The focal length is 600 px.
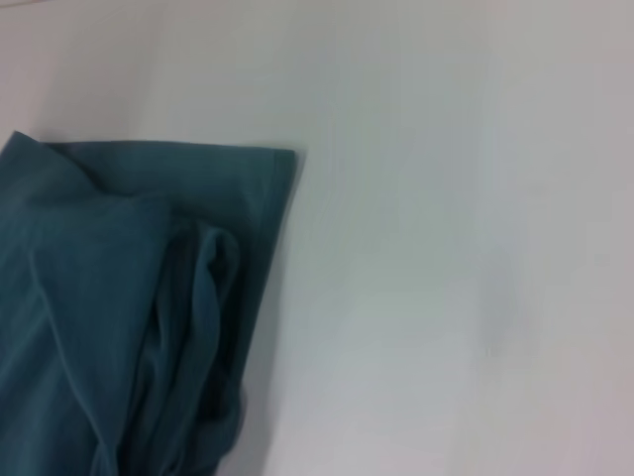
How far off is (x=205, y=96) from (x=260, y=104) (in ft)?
0.158

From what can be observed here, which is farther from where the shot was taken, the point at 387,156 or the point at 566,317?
the point at 387,156

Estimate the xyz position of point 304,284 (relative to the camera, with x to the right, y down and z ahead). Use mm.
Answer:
(-10, 24, 333)

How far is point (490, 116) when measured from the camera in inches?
12.16

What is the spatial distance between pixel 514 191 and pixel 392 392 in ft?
0.374

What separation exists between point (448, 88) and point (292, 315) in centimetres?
15.0

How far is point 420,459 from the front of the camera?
0.913ft

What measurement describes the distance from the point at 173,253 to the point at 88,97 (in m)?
0.203

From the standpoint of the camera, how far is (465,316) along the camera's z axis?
28.7cm

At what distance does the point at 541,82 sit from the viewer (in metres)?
0.302

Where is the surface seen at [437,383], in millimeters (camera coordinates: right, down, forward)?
(54, 68, 284)

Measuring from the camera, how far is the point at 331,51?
37.0 cm

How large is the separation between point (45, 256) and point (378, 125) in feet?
0.650

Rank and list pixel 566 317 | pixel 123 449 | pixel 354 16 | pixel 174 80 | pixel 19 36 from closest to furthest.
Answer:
pixel 566 317, pixel 123 449, pixel 354 16, pixel 174 80, pixel 19 36

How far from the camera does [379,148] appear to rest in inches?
13.18

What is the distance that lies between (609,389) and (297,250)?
170 mm

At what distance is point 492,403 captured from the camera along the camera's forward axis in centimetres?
27.1

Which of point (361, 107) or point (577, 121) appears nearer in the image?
point (577, 121)

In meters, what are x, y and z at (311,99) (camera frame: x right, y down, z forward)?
(-0.007, -0.086, 0.367)

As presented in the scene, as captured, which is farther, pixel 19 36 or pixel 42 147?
pixel 19 36

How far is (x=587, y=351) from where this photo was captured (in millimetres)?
260

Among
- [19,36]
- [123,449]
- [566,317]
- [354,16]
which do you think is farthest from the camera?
[19,36]

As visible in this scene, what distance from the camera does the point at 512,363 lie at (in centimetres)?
27.2
